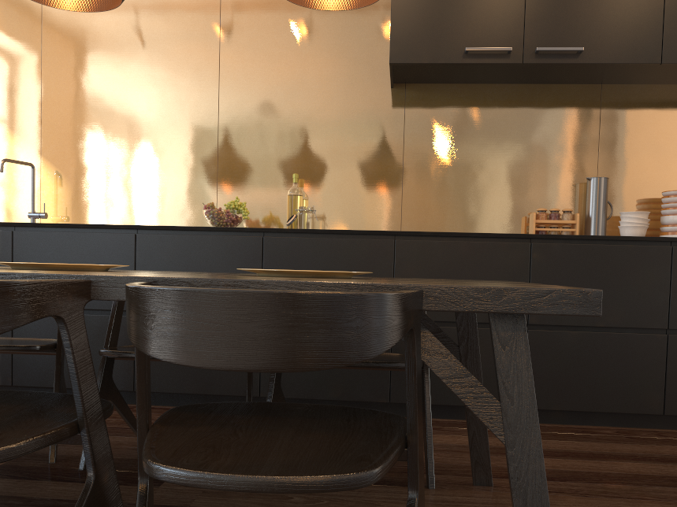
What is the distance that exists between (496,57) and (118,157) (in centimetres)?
220

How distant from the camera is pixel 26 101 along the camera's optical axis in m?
4.21

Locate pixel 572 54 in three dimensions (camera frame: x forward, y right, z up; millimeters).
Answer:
(3462, 1135, 961)

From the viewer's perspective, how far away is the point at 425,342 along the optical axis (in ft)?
4.25

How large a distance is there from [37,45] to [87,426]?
3.58 meters

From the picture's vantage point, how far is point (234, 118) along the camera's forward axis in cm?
409

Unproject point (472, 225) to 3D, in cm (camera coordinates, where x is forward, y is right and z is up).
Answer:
(395, 76, 16)

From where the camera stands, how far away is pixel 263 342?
38.2 inches

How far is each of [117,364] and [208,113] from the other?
1563 mm

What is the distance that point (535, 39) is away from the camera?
348 centimetres

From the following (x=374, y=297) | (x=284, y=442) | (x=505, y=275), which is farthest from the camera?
(x=505, y=275)

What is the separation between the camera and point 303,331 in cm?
97

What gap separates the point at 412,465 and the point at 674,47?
2969mm

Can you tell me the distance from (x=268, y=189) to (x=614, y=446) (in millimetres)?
2298

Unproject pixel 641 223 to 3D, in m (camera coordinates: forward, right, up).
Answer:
(3.63, 1.57, 0.15)

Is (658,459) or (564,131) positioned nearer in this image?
(658,459)

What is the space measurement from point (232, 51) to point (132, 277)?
10.1 feet

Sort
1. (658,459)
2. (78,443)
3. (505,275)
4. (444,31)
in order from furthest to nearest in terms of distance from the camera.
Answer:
(444,31)
(505,275)
(658,459)
(78,443)

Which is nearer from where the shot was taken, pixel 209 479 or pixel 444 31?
pixel 209 479

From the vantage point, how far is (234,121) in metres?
4.09

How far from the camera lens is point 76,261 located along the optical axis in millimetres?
3429

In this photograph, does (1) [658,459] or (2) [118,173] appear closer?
(1) [658,459]

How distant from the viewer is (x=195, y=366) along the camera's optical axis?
987 millimetres
